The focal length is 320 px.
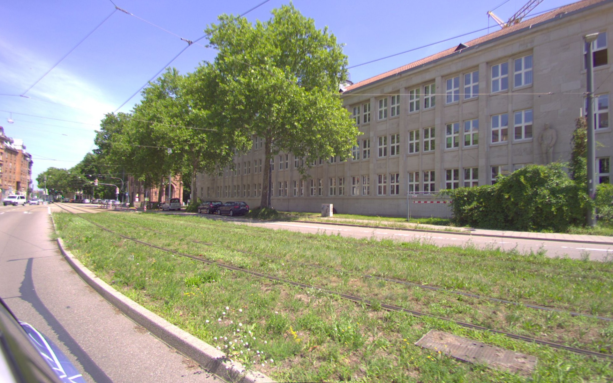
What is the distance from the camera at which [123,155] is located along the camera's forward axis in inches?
1894

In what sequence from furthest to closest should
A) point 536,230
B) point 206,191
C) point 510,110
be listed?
point 206,191, point 510,110, point 536,230

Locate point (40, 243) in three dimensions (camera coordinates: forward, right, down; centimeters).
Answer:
(1010, -830, 162)

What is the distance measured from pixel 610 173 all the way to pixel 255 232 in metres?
19.6

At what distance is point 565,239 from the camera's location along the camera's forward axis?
12.5 m

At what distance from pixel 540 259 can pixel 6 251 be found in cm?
1379

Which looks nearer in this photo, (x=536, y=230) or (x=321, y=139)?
(x=536, y=230)

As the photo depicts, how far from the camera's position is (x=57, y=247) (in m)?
9.11

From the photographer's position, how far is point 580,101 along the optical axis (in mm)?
18454

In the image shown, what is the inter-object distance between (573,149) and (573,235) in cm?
767

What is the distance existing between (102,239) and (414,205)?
23027 mm

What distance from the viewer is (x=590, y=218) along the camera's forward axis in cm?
1436

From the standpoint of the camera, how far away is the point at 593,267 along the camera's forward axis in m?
7.09

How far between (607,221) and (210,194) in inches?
2165

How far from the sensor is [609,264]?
725 cm

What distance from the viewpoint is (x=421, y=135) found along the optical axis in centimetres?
2660

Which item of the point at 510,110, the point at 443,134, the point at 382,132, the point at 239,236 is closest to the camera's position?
the point at 239,236

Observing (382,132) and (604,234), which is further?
(382,132)

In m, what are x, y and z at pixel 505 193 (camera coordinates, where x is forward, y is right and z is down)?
(16.36, 10.44, 0.14)

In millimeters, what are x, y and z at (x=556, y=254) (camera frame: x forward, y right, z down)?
(9079, 7272, 1778)

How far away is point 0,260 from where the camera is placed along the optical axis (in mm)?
7344

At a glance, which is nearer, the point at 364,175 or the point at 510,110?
the point at 510,110

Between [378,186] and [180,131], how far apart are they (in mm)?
22275
